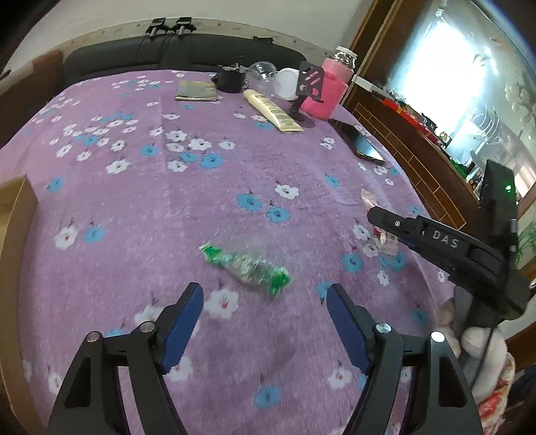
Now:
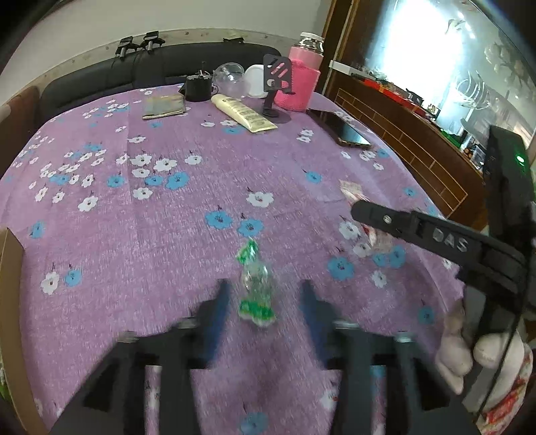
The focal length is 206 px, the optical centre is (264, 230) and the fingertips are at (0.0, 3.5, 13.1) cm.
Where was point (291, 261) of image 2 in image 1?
[312, 250]
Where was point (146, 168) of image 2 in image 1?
[181, 144]
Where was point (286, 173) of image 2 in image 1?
[311, 172]
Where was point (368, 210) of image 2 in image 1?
[382, 215]
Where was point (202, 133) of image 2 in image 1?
[234, 123]
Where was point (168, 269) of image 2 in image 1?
[200, 239]
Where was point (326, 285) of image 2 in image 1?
[340, 274]
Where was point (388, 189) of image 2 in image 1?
[395, 203]
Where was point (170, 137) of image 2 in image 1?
[204, 120]
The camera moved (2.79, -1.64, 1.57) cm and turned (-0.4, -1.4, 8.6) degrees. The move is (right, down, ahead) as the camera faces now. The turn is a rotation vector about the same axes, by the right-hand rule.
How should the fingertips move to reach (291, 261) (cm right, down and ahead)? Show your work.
Same point in image 1: (312, 250)
Lens distortion: small
With the camera's turn undone = (312, 250) rotated by (0.4, 1.4, -8.6) degrees = (320, 241)
Parallax in x = 320 - 291 = 29 px
Pixels from centre = 320 - 264 = 56 px
Depth = (focal length * move right - pixels from centre * move ahead) / parallax = (206 * 2.79 - 56 * 1.57) / 29 = (574.74 - 87.92) / 29 = 486.82 / 29 = 16.8 cm
Right of the camera = (x - centre x) * depth / focal length = (291 - 264) * 16.8 / 206 = 2.2 cm
Down from the camera = (y - centre y) * depth / focal length = (261 - 230) * 16.8 / 206 = 2.5 cm
Offset = (right, down, depth) - fingertips = (2.2, 2.5, 16.8) - (0.0, 3.5, 13.1) = (2.2, -1.0, 3.7) cm
Would closing now pinch that exact spot? no
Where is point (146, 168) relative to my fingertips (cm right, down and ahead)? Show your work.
Same point in image 1: (181, 144)
Lens distortion: too large to triangulate
Depth by eye: about 20.2 cm
Right of the camera: about -13.6 cm
Down from the camera: about -7.2 cm
Offset = (right, down, depth) - fingertips = (-13.6, -7.2, 20.2) - (0.0, 3.5, 13.1) = (-13.6, -10.7, 7.1) cm
Would closing now pinch that exact spot? no
